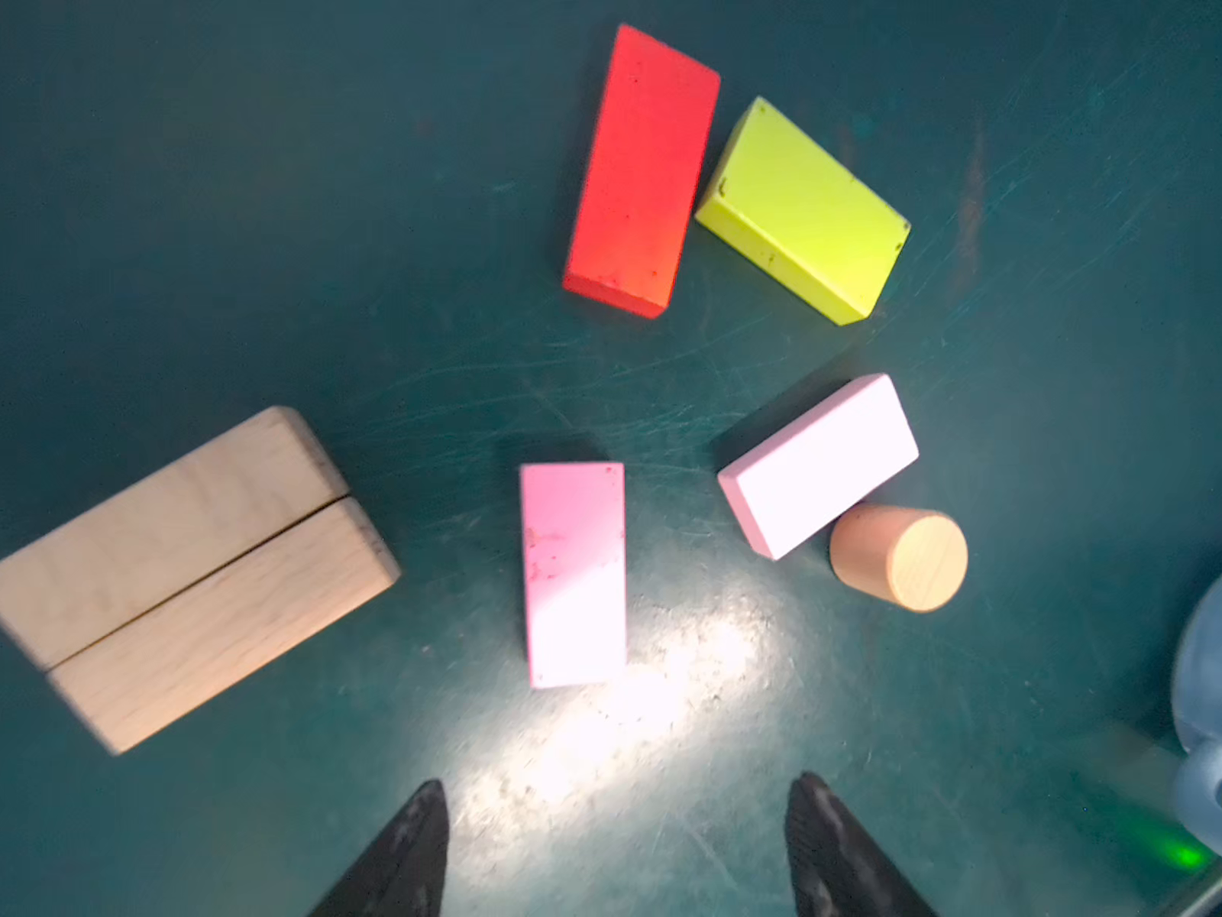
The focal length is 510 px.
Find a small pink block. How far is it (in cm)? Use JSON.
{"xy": [844, 447], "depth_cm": 16.1}
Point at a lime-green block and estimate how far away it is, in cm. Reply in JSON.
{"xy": [793, 212], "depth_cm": 15.0}
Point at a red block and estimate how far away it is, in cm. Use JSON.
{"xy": [655, 112], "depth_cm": 13.6}
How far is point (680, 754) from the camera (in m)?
0.18
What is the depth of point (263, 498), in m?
0.13
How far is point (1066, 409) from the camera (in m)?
0.20
